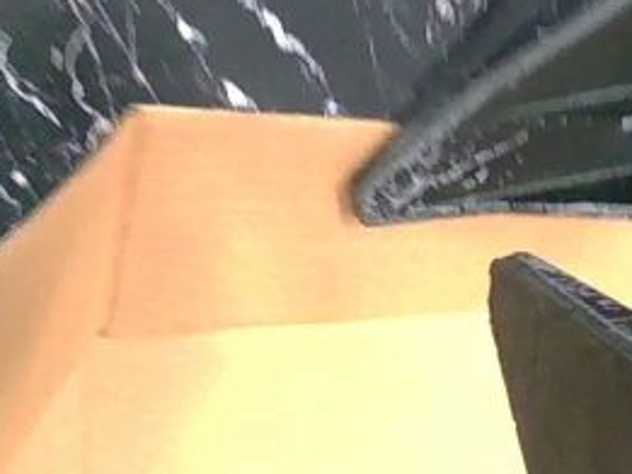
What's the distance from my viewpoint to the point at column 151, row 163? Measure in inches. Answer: 7.4 inches
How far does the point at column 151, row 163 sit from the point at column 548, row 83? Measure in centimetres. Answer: 8.0 centimetres
